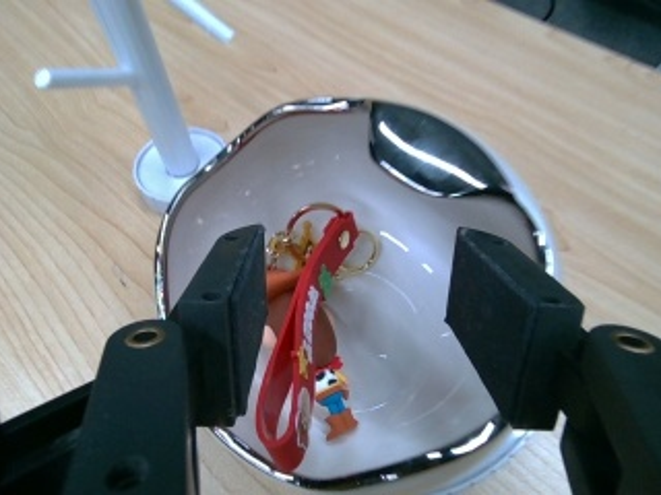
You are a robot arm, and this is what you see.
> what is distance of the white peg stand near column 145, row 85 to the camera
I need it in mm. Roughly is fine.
approximately 209mm
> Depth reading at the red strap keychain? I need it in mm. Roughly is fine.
approximately 152mm
